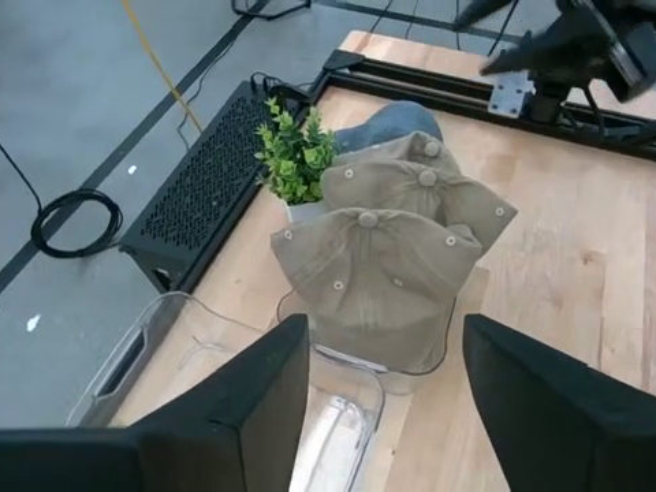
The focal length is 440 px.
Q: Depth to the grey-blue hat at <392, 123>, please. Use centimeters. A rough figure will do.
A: I'd say 65 cm.
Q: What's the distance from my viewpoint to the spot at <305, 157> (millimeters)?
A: Around 510 mm.
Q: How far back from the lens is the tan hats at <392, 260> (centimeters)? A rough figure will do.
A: I'd say 40 cm.
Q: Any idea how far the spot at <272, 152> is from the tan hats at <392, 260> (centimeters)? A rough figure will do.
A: ~23 cm
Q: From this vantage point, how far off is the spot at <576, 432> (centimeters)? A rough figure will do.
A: It's 6 cm away.
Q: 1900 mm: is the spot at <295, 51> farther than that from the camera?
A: yes
